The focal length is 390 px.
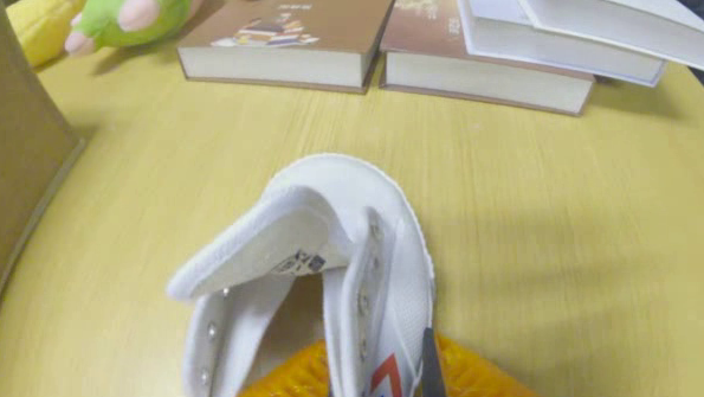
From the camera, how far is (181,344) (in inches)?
6.85

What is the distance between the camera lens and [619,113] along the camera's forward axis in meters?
0.273

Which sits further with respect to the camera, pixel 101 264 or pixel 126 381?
pixel 101 264

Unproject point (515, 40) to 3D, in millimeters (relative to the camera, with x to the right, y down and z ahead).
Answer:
(113, -128, 236)

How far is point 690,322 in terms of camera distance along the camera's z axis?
0.504 feet

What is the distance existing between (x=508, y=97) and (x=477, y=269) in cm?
16.6

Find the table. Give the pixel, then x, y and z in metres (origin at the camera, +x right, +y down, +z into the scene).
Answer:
(574, 226), at (0.134, 0.020, 0.207)

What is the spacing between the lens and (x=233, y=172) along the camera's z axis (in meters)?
0.243

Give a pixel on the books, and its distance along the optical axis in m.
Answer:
[456,30], 0.283 m

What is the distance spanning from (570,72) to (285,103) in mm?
216

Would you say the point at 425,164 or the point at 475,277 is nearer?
the point at 475,277

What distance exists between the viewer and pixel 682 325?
0.154 metres

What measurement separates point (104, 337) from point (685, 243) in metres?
0.366

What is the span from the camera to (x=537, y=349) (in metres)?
0.163

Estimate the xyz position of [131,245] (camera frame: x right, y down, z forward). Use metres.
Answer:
(-0.136, 0.033, 0.210)

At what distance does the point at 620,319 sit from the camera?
0.543ft

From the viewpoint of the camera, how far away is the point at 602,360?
0.152m

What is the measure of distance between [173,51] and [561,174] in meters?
0.378

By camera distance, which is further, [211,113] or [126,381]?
[211,113]
